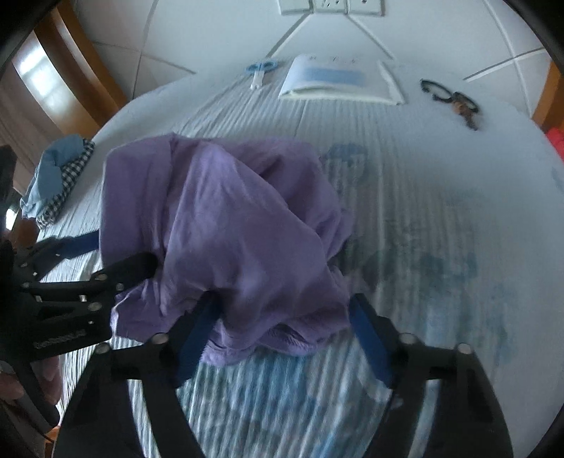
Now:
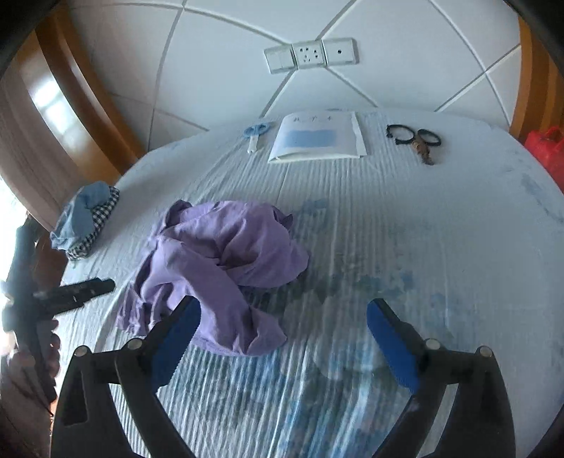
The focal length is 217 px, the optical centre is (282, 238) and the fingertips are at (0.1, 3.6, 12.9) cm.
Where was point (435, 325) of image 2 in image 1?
[495, 322]
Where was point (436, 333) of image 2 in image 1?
[496, 331]
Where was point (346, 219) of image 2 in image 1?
[393, 174]
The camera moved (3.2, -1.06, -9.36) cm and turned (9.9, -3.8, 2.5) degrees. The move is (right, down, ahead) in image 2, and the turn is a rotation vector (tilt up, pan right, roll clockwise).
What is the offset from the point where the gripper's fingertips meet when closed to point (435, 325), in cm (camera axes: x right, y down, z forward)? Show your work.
Same point in image 1: (495, 322)
Lens distortion: too large to triangulate
Depth by eye ≈ 17.4 cm
Right of the camera ≈ 16.2 cm
Down from the camera ≈ 9.2 cm
Offset = (right, down, depth) − fingertips = (16.2, 9.2, 17.4) − (0.1, 3.6, 12.9) = (16.1, 5.6, 4.5) cm
Between the fingers? no
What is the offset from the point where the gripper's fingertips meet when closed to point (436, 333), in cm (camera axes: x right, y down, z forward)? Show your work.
Same point in image 1: (496, 331)
Lens distortion: too large to triangulate
Depth by eye ≈ 16.9 cm
Right of the camera ≈ 16.3 cm
Down from the camera ≈ 10.0 cm
Offset = (right, down, depth) − fingertips = (16.3, 10.0, 16.9) − (0.1, 3.6, 12.9) = (16.2, 6.4, 4.0) cm
Between the fingers? no
